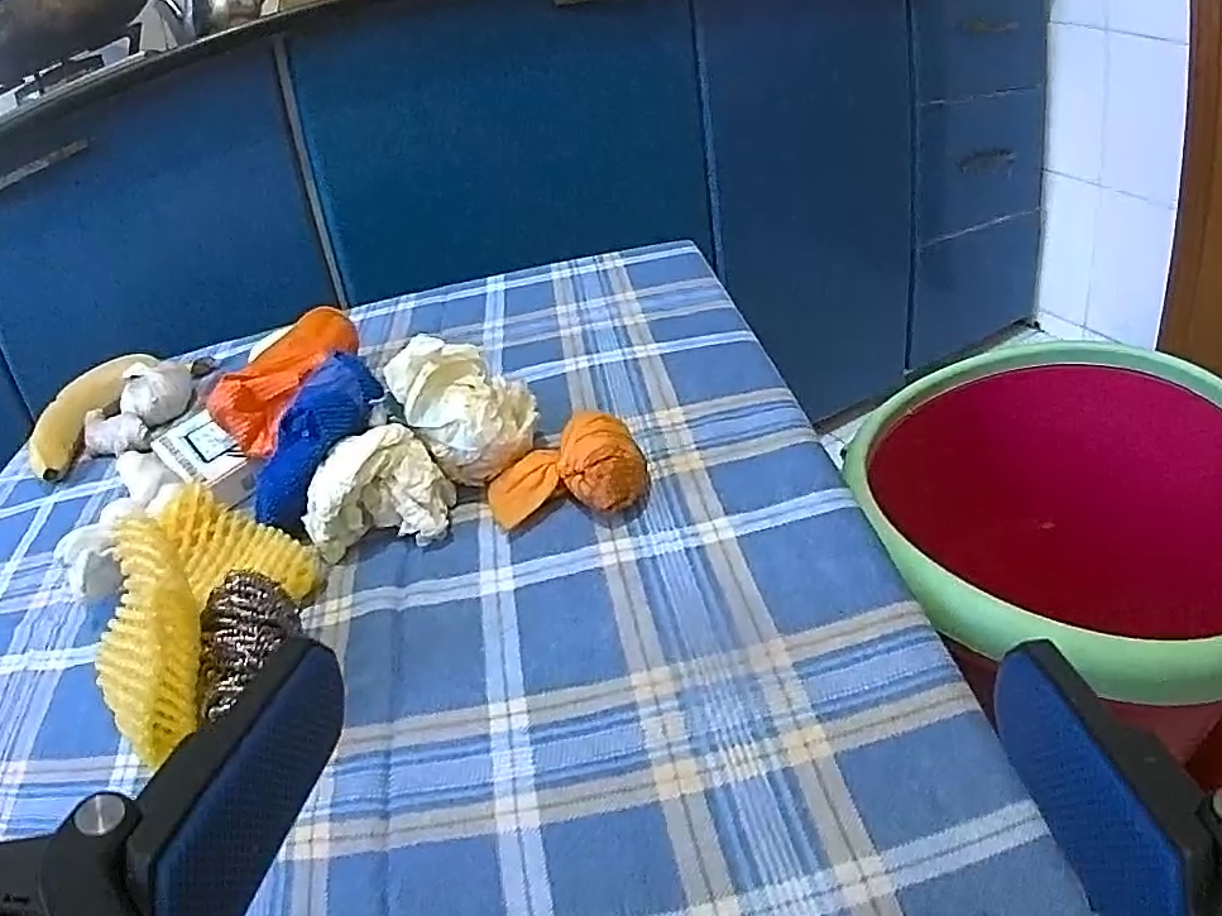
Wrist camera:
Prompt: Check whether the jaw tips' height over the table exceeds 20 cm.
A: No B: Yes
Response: A

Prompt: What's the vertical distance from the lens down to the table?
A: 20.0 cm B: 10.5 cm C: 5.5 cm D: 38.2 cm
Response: A

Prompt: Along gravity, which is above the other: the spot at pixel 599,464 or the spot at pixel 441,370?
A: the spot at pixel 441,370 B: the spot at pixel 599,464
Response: A

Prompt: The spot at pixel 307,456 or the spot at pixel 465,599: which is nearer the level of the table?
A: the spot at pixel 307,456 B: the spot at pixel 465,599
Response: B

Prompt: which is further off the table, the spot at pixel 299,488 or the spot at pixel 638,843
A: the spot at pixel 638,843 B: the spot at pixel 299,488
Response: B

